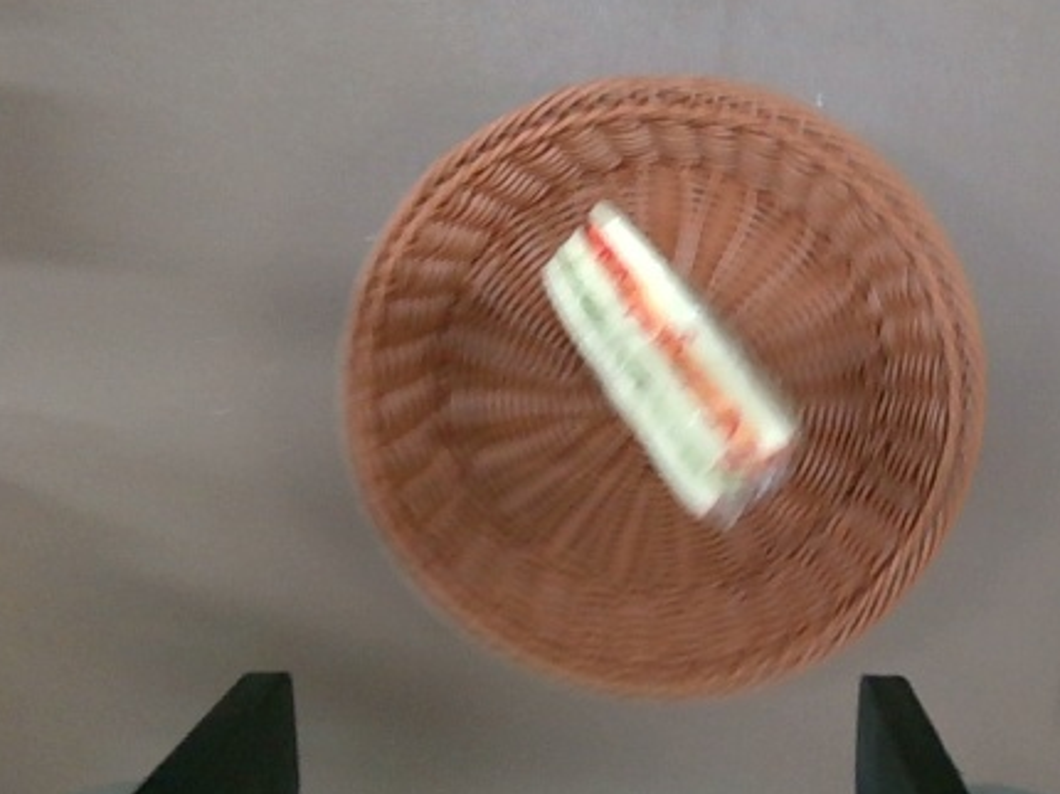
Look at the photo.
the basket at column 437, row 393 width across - 0.289 m.
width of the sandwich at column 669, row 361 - 0.055 m.
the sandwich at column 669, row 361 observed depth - 0.388 m.
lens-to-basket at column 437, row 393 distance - 0.477 m.
